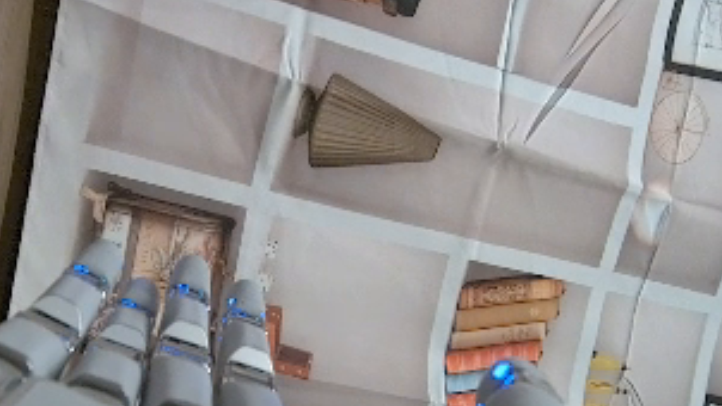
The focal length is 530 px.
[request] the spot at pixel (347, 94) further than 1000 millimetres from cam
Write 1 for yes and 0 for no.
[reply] 0
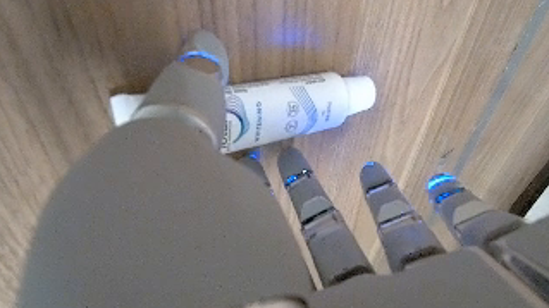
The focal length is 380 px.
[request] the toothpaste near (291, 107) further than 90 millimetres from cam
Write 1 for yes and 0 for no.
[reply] 1
